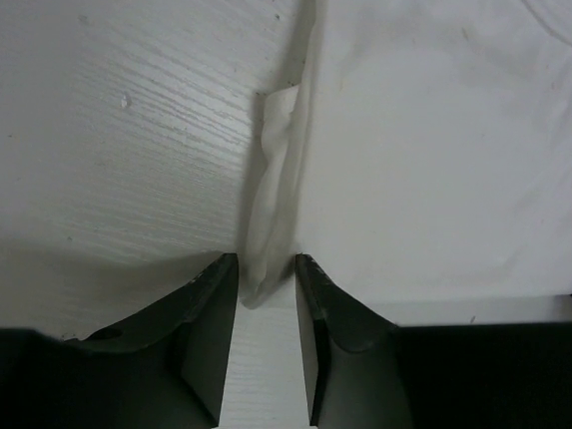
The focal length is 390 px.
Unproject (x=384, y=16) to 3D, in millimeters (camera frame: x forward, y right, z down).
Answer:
(174, 44, -88)

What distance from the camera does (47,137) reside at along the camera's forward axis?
0.112 m

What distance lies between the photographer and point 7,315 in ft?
0.375

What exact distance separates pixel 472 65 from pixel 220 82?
5.94 inches

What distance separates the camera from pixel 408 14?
182 millimetres

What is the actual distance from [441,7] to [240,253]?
15.6 cm

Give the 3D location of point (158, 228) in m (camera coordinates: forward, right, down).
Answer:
(0.135, -0.045, 0.005)

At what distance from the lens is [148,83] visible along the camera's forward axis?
125 mm

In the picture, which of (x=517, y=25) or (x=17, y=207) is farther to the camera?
(x=517, y=25)

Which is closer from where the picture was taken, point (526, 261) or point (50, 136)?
point (50, 136)

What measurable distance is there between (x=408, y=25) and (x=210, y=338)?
6.53 inches

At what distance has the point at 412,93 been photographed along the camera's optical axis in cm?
19.2

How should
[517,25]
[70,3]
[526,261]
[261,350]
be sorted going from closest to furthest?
[70,3], [261,350], [517,25], [526,261]

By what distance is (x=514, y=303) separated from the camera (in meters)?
0.296

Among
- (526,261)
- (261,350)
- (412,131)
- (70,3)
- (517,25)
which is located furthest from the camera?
(526,261)

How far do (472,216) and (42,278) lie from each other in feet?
0.742

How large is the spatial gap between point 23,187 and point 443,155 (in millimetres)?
193

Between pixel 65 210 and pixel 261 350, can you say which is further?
pixel 261 350

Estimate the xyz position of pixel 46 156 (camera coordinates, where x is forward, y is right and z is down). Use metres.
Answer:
(0.113, -0.071, -0.017)

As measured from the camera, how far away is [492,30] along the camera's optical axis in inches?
8.60

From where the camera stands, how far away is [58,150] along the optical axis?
0.114 m

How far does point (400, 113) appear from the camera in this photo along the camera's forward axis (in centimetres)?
19.0

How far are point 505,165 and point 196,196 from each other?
0.676 feet
